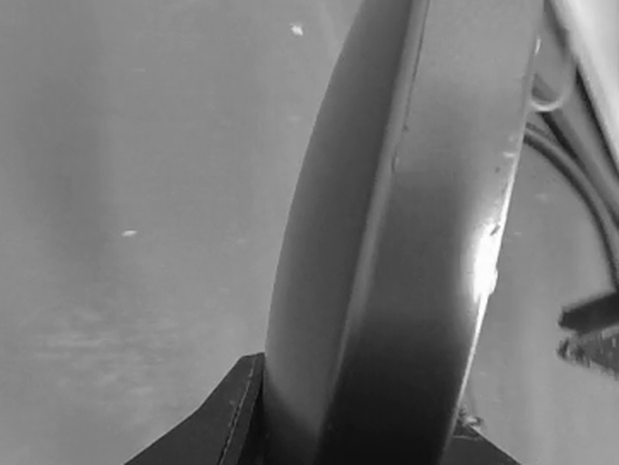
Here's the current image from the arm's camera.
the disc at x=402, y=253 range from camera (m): 0.08
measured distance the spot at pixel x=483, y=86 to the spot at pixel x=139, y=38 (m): 0.28
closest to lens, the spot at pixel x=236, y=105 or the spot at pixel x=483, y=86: spot at pixel x=483, y=86
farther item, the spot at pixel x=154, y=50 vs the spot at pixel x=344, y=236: spot at pixel x=154, y=50
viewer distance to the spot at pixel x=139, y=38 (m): 0.33
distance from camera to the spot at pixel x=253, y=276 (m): 0.36
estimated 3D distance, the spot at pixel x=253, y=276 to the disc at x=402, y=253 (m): 0.29
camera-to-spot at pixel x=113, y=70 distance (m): 0.32
